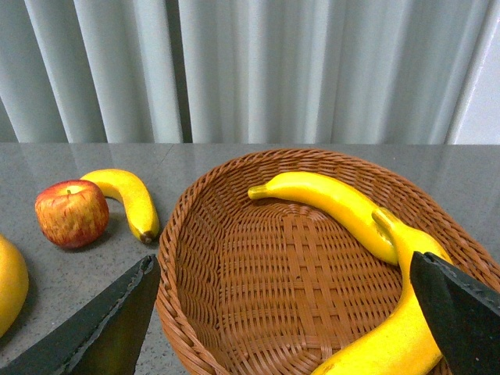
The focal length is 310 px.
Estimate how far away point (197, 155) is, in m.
0.567
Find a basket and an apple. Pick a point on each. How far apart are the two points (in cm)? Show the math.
Basket: pixel (269, 287), depth ≈ 27.8 cm
Apple: pixel (72, 210), depth ≈ 31.2 cm
Gap across the image ≈ 20.8 cm
Depth gap = 31.2 − 27.8 = 3.4 cm
Total distance = √(gap across the image² + depth gap²) = √(20.8² + 3.4²) = 21.1 cm
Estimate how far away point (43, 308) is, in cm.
27.2
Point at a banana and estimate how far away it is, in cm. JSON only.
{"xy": [120, 185], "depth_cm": 39.5}
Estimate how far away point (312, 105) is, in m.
0.601
